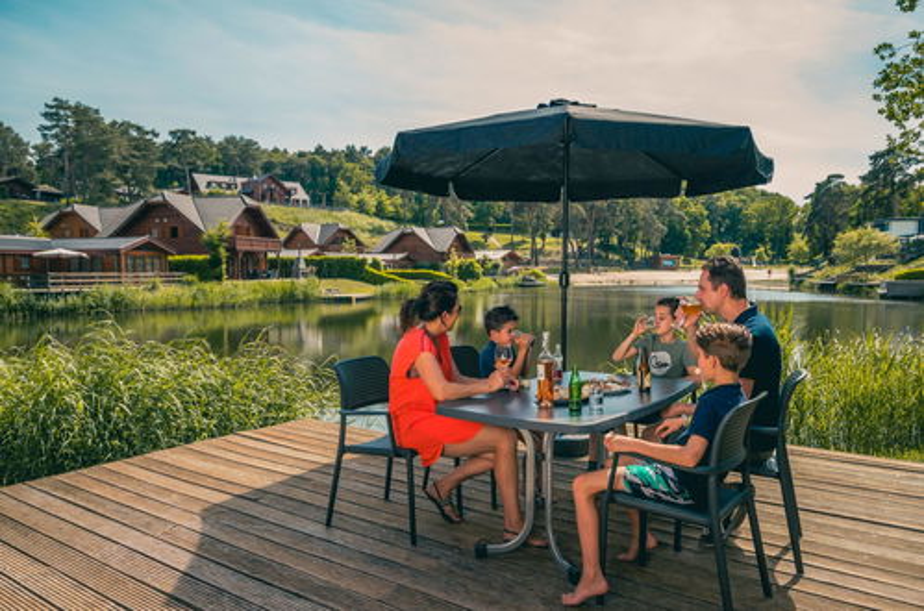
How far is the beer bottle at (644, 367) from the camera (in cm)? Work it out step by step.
Endpoints: (640, 348), (645, 392)
Real span ≈ 22.5 cm
Apparent span = √((645 - 640)² + (392 - 348)²) = 44 px
Focal length ≈ 620 px
Depth = focal length · real span / apparent span = 620 · 22.5 / 44 = 317.0 cm
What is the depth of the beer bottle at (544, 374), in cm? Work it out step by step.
Endpoints: (545, 331), (545, 407)
Real span ≈ 33.8 cm
Apparent span = 407 - 331 = 76 px
Depth = focal length · real span / apparent span = 620 · 33.8 / 76 = 275.7 cm
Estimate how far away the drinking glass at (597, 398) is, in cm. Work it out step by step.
Endpoints: (596, 382), (596, 414)
Real span ≈ 14.8 cm
Apparent span = 414 - 382 = 32 px
Depth = focal length · real span / apparent span = 620 · 14.8 / 32 = 286.8 cm
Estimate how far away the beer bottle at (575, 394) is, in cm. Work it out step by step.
Endpoints: (575, 368), (575, 413)
Real span ≈ 19.4 cm
Apparent span = 413 - 368 = 45 px
Depth = focal length · real span / apparent span = 620 · 19.4 / 45 = 267.3 cm
